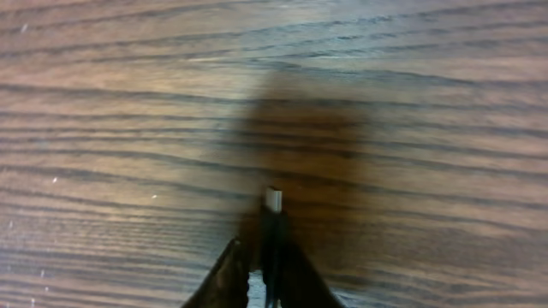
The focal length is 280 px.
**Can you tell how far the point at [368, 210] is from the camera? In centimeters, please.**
9.2 centimeters

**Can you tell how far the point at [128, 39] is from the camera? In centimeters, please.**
9.4 centimeters

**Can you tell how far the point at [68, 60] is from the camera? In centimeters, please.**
9.8 centimeters

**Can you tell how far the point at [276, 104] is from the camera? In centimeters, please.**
9.1 centimeters

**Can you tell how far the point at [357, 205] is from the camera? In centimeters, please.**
9.2 centimeters

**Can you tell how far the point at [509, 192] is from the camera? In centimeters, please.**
8.5 centimeters

